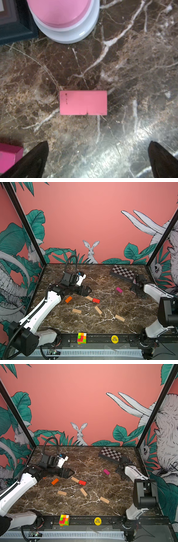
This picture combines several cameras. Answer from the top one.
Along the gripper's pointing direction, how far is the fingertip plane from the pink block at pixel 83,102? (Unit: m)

0.05 metres

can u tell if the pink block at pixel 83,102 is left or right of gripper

left

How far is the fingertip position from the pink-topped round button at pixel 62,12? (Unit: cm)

13 centimetres

